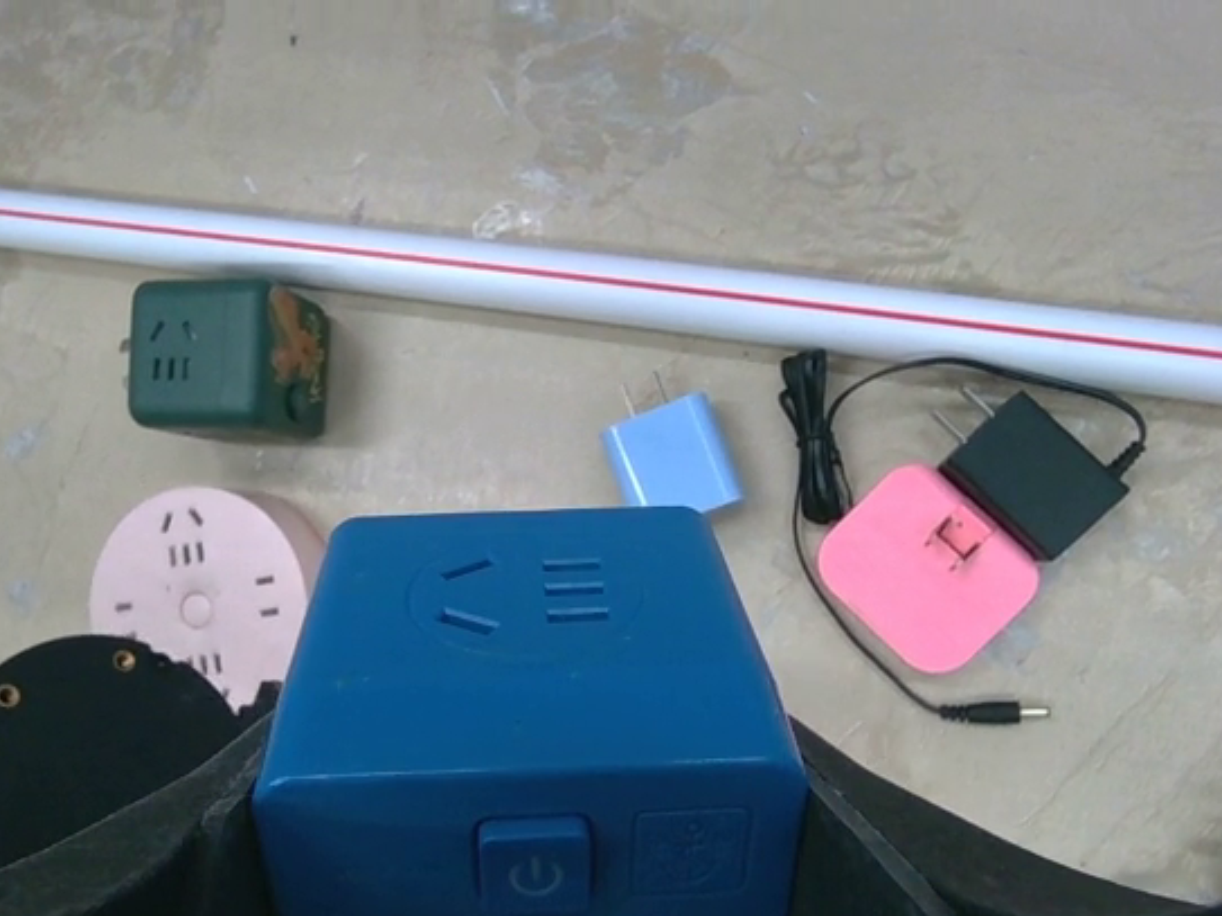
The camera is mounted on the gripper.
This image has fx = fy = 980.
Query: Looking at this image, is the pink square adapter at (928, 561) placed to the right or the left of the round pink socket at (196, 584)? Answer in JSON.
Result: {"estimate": "right"}
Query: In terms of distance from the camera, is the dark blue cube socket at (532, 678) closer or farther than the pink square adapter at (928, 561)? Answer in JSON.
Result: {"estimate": "closer"}
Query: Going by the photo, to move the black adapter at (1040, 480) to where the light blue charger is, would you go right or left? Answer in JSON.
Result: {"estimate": "left"}
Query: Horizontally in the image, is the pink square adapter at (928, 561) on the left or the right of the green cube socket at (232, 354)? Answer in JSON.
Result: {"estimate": "right"}
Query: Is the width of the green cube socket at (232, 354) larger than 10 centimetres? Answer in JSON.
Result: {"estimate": false}
